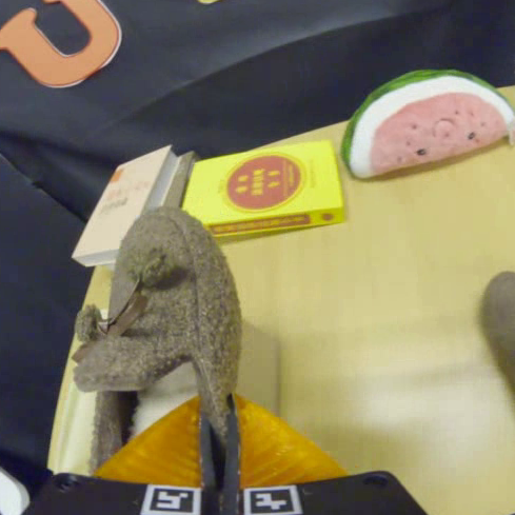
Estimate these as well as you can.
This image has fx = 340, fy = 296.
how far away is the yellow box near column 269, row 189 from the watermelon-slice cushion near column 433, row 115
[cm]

29.4 centimetres

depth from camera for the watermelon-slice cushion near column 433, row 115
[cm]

39.2 centimetres

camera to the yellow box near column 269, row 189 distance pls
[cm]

52.9 centimetres

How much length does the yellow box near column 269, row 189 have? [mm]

262 millimetres

